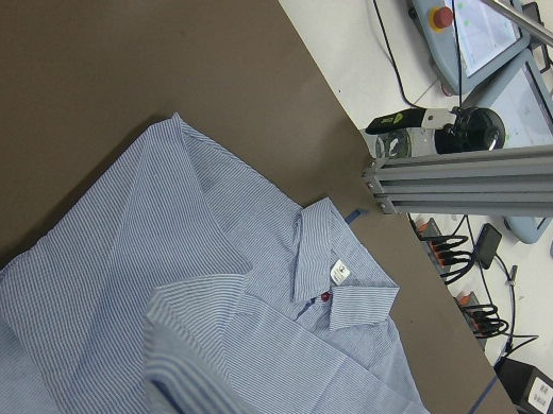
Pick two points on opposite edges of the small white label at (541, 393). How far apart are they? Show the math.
True size ~ 5.1 cm
Edges: (536, 408), (545, 383)
Size in the image = sqrt((545 - 536)**2 + (408 - 383)**2) = 27 px
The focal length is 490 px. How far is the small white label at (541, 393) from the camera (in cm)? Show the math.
Depth = focal length * true size / size in the image = 490 * 5.1 / 27 = 92.6 cm
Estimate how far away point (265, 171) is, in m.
0.542
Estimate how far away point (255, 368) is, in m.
0.557
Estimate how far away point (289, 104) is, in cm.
54.9
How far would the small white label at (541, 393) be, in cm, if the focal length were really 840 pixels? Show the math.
Depth = focal length * true size / size in the image = 840 * 5.1 / 27 = 158.7 cm
